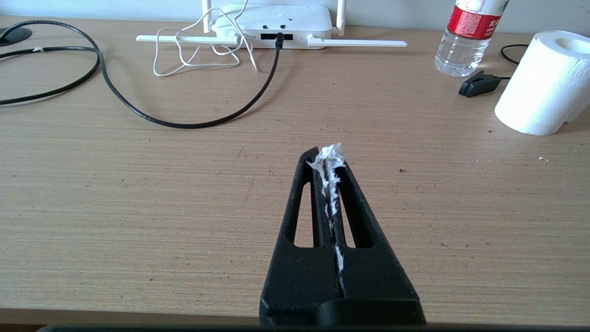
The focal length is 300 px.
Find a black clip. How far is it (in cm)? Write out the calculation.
Position in the image: (480, 83)
Endpoints: (459, 88), (501, 77)
Apparent size = √((501 - 459)² + (88 - 77)²) = 43 px
Real size ≈ 6.5 cm
Distance = focal length · real size / apparent size = 300 · 6.5 / 43 = 45.3 cm
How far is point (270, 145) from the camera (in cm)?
36.0
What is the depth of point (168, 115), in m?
0.393
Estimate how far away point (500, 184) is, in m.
0.332
